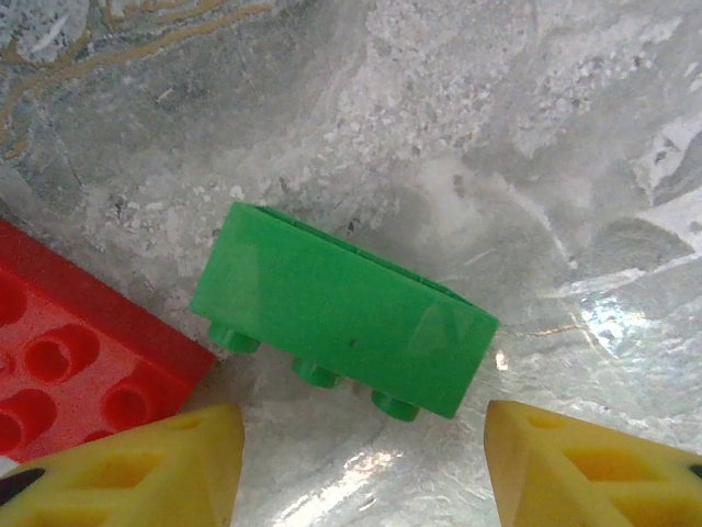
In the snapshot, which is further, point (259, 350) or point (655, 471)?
point (259, 350)

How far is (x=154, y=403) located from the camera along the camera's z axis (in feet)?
0.267

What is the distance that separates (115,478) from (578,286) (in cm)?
10.5

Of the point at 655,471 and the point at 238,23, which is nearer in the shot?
the point at 655,471

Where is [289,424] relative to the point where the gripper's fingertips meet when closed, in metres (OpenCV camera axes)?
(-0.018, 0.004, 0.011)

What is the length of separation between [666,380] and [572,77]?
3.13 inches

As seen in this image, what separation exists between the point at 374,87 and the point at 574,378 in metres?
0.086

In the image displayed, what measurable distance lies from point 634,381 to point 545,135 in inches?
2.60

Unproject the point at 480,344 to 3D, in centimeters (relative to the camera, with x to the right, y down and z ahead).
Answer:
(2.1, 1.3, 7.1)

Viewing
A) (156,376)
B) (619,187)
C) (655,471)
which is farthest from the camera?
(619,187)

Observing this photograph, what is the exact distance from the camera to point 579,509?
55 millimetres

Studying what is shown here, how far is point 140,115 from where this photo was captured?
9.4 centimetres

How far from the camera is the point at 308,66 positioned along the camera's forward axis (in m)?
0.095

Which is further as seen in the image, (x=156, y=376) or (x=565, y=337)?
(x=565, y=337)

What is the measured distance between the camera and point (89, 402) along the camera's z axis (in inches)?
3.23

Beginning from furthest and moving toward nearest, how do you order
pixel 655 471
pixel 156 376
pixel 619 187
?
pixel 619 187 → pixel 156 376 → pixel 655 471

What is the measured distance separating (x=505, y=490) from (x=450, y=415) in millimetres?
24

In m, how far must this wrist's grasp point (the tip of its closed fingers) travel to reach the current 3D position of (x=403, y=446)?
0.020

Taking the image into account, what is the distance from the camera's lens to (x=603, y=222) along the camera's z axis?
0.103 meters

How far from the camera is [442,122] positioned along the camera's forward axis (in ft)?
0.322

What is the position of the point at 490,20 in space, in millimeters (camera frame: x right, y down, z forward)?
(30, -55, 96)

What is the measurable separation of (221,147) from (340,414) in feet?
0.224

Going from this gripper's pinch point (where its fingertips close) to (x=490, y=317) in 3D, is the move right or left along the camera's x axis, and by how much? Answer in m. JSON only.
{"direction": "right", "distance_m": 0.021}

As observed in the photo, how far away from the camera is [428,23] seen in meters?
0.095

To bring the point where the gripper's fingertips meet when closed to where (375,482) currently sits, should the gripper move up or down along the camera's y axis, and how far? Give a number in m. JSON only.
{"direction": "down", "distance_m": 0.020}

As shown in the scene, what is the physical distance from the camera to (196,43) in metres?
0.093

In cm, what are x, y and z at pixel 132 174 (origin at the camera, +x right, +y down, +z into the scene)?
(-5.0, -2.0, 9.5)
